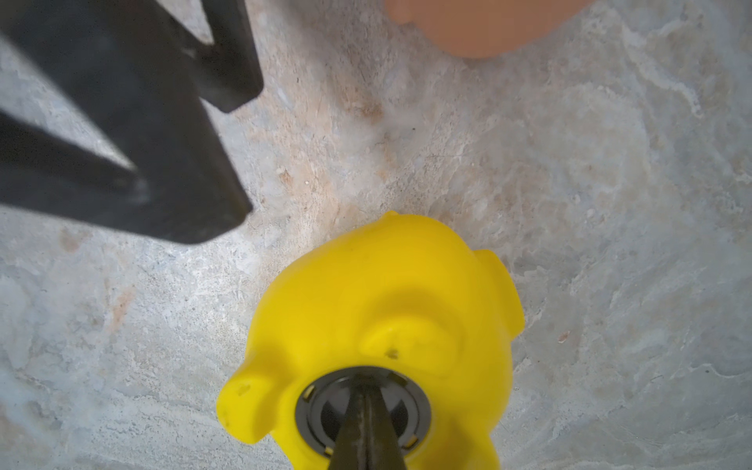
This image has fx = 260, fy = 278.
[INFO] gripper translation to the yellow piggy bank: 1 cm right; 4 cm up; 0 cm forward
